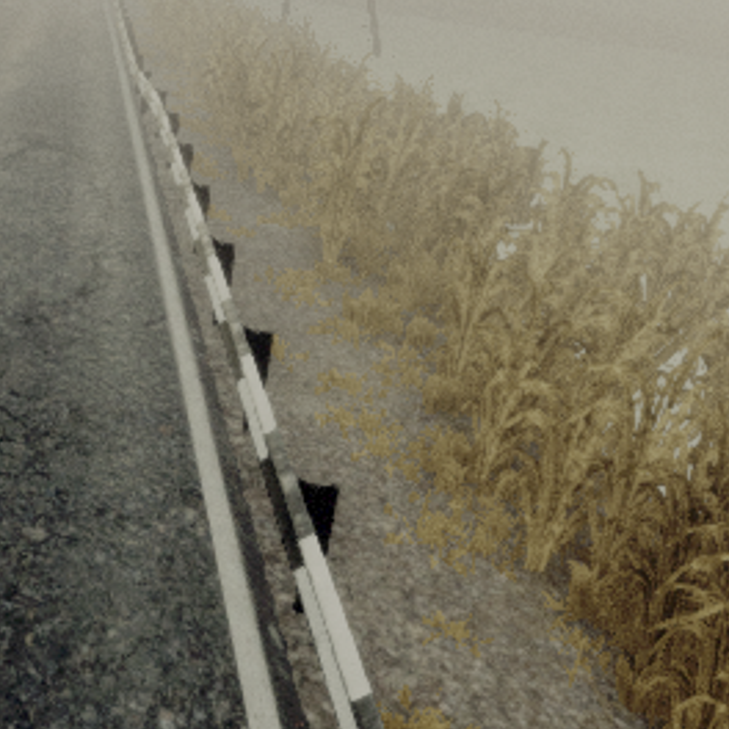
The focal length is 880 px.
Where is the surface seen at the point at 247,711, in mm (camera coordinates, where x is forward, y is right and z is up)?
(4784, -642, -1737)

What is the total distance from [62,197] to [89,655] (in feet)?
25.8

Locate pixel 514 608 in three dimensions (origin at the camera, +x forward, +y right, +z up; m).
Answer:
(6.20, 0.91, -1.52)

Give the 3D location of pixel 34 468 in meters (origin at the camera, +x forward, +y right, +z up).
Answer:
(6.02, -2.31, -0.70)

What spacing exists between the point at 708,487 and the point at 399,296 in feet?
14.9

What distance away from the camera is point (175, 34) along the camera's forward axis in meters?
23.9

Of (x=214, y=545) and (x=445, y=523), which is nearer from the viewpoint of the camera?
(x=214, y=545)

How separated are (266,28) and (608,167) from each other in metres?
10.7

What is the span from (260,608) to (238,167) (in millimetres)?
9668

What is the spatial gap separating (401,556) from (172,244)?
5.71 m

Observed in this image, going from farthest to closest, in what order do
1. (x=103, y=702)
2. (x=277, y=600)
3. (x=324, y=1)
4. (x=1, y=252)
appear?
(x=324, y=1) > (x=1, y=252) > (x=277, y=600) > (x=103, y=702)

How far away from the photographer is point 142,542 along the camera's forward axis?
5.66m

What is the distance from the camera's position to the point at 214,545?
5837 millimetres

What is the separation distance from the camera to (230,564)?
5.72 metres

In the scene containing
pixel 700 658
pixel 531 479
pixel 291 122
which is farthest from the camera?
pixel 291 122

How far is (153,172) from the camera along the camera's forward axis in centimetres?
1329

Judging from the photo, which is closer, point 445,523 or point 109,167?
point 445,523

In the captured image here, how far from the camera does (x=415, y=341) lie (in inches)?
374

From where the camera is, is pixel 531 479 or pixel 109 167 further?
pixel 109 167

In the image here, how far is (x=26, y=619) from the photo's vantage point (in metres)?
4.86

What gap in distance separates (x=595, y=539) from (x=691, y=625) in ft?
4.79

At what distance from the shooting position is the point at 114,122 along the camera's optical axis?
51.1 ft
